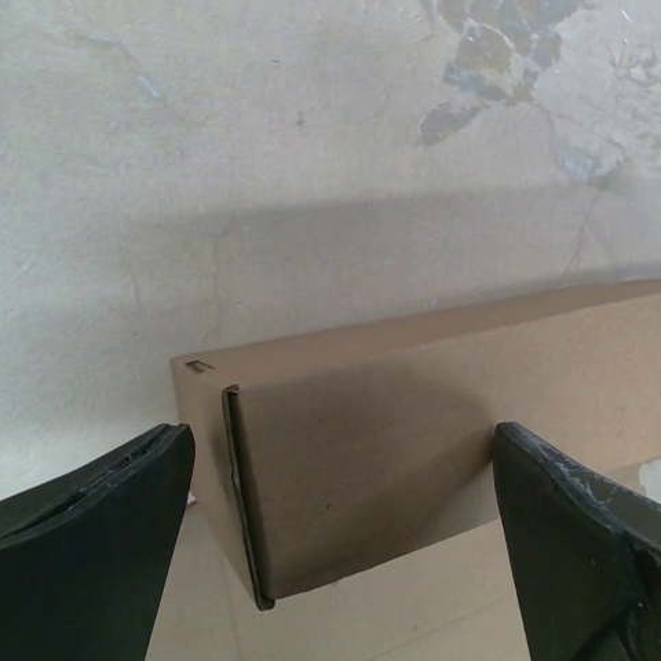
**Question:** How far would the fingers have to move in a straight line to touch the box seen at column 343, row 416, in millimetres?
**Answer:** About 17 mm from the box seen at column 343, row 416.

